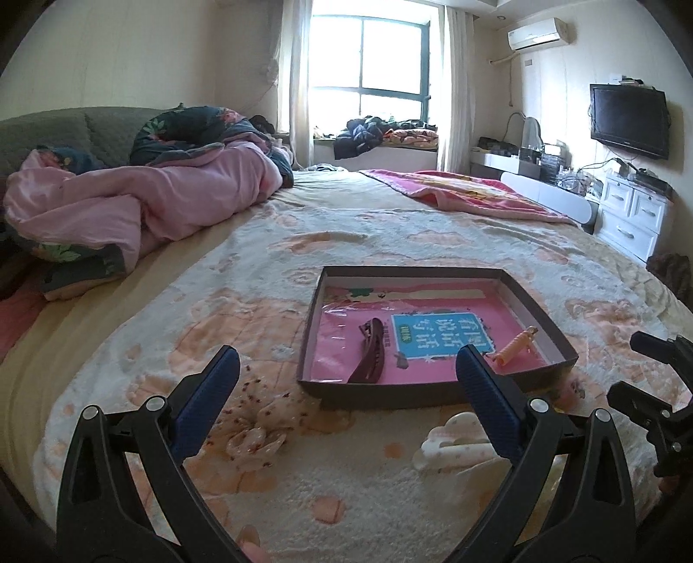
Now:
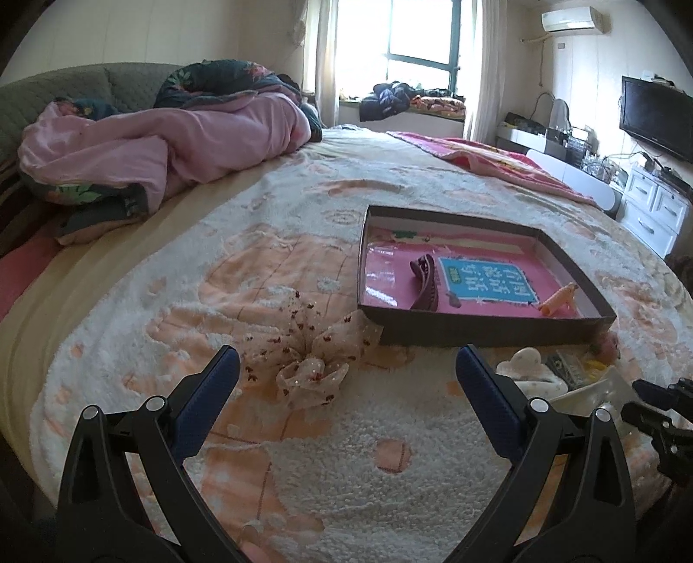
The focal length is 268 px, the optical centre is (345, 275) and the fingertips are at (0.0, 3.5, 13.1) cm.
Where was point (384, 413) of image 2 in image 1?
[323, 474]
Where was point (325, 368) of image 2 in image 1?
[266, 438]
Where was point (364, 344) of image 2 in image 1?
[302, 416]
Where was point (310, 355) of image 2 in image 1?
[257, 424]
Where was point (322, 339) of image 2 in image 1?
[264, 413]
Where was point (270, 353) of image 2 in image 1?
[224, 422]
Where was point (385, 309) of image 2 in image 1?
[321, 384]
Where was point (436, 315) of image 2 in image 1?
[373, 386]
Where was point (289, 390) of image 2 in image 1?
[234, 457]
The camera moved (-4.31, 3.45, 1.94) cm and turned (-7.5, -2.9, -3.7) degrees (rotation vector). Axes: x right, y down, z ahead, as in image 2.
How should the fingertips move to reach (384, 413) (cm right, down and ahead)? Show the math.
Match in image 1: (323, 474)
Lens distortion: too large to triangulate
Depth ≈ 16.0 cm
Right of the camera ≈ 2.6 cm
Down from the camera ≈ 9.2 cm
From the fingertips = (right, down, depth) − fingertips = (2.6, 9.2, 16.0) − (0.0, 3.5, 13.1) = (2.6, 5.7, 2.9) cm
Between the fingers? no
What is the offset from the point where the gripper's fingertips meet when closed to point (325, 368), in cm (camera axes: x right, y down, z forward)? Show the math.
Match in image 1: (266, 438)
Lens distortion: too large to triangulate
Depth ≈ 16.6 cm
Right of the camera ≈ -1.3 cm
Down from the camera ≈ 6.0 cm
From the fingertips = (right, down, depth) − fingertips = (-1.3, 6.0, 16.6) − (0.0, 3.5, 13.1) = (-1.3, 2.5, 3.5) cm
Between the fingers? no
